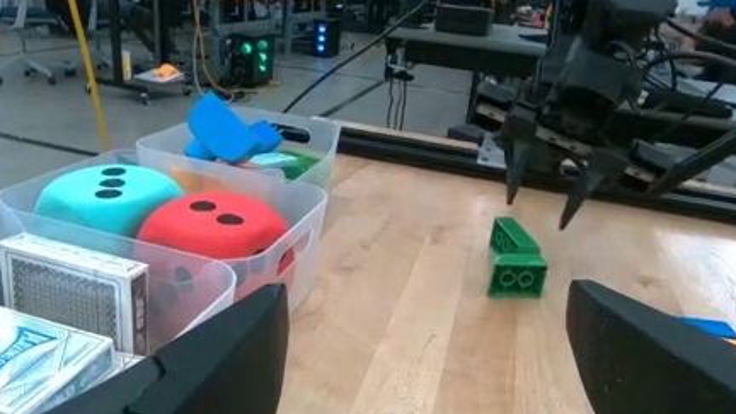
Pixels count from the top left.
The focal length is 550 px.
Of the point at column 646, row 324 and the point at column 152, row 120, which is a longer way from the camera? The point at column 152, row 120.
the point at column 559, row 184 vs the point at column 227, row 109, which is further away The point at column 559, row 184.
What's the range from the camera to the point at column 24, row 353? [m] 0.294 m.
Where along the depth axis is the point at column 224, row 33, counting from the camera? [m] 3.563 m.
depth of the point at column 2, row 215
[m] 0.372 m.
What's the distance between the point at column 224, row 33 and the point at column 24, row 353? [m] 3.564 m.
